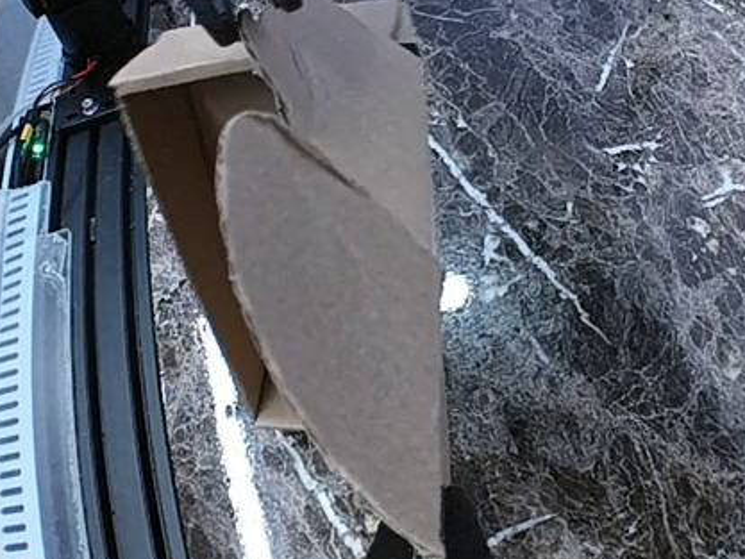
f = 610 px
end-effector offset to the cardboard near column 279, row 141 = 1.8 centimetres to the left, 6.2 centimetres up, 0.6 centimetres forward
